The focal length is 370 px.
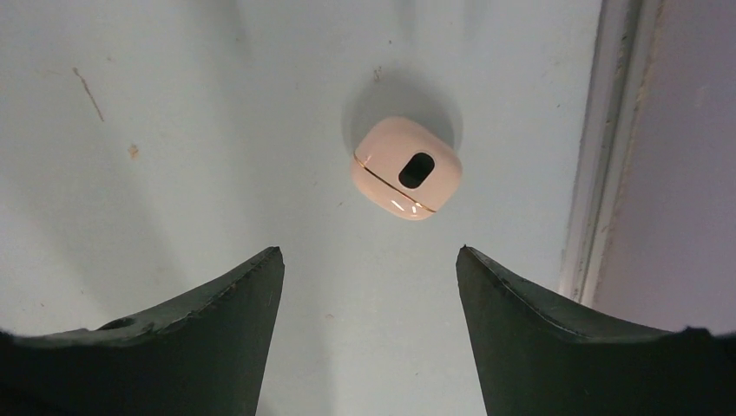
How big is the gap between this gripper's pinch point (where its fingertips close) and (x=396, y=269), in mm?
94

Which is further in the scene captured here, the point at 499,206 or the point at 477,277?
the point at 499,206

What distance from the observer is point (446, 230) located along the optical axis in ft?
0.742

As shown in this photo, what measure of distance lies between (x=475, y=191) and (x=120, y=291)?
23.3 centimetres

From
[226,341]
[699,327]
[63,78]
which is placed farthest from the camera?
[699,327]

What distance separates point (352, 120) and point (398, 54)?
3.9 centimetres

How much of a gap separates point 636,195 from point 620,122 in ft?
0.180

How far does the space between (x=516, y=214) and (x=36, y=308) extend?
316mm

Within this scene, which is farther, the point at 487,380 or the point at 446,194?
the point at 446,194

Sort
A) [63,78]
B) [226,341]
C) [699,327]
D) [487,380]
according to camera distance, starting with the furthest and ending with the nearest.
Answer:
[699,327]
[63,78]
[487,380]
[226,341]

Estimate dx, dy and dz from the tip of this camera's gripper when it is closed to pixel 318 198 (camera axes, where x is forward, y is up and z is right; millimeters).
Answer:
(63, 24, -30)

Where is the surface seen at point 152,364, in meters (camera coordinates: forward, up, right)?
(0.061, -0.025, -0.036)

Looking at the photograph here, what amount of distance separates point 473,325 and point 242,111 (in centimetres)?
14.6

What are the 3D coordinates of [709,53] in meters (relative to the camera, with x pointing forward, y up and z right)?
(0.174, 0.074, 0.159)

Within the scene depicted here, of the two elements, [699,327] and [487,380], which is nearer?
[487,380]

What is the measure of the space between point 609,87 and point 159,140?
23.4 cm

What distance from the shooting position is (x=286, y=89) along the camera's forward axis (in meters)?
0.182

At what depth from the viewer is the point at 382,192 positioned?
0.184 metres

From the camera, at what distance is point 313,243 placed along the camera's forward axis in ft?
0.744

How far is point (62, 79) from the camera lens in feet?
0.575

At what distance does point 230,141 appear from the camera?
19.3 centimetres

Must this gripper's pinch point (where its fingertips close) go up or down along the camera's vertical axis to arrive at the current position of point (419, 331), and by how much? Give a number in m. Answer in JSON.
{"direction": "down", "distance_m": 0.071}

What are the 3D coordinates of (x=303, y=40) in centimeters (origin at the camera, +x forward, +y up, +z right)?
(17.1, 7.8, -3.1)

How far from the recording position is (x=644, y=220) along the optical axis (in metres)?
0.230

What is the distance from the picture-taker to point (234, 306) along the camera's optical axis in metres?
0.097

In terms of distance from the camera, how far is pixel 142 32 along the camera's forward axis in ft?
0.547

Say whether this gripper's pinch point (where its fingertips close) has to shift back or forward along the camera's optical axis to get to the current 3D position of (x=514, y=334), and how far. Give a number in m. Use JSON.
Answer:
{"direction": "back", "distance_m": 0.058}
